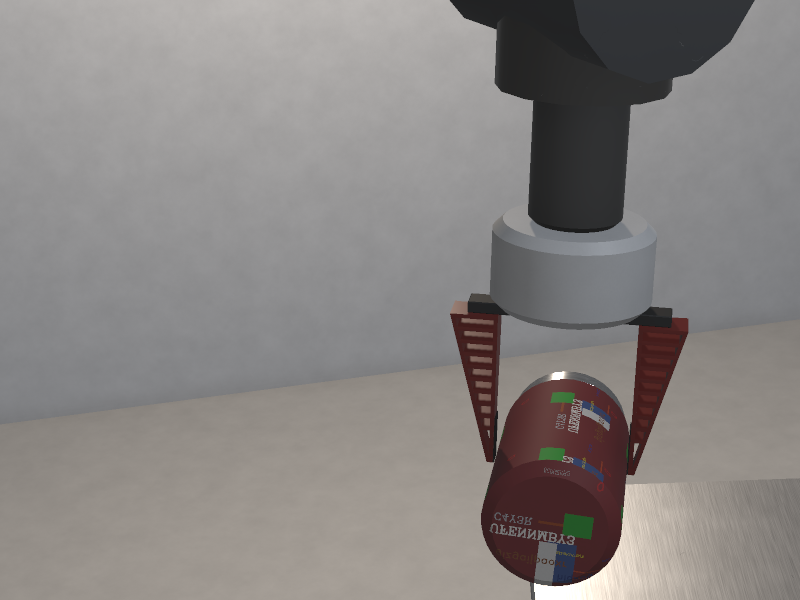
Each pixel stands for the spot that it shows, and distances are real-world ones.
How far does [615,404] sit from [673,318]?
0.255 feet

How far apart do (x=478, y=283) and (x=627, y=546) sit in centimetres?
218.1

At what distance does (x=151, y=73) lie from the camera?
314.9cm

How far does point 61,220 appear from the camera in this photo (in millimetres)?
3239

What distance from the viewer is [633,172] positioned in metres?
3.414

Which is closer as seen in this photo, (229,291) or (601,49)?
(601,49)

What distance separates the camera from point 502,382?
11.278 feet

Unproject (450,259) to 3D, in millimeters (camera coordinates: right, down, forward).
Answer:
(109, -88, 3423)

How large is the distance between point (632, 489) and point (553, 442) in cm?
60.5

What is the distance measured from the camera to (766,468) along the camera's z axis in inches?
120.05

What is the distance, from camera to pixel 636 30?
2.276 ft

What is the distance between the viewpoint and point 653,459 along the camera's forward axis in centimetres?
310.5

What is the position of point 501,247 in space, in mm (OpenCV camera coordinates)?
(49, -26, 772)

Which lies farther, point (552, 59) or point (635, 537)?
point (635, 537)

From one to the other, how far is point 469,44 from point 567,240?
2533 millimetres

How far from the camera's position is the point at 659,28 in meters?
0.700

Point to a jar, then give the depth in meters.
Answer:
(558, 481), 0.761 meters

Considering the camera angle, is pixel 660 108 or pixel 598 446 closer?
pixel 598 446
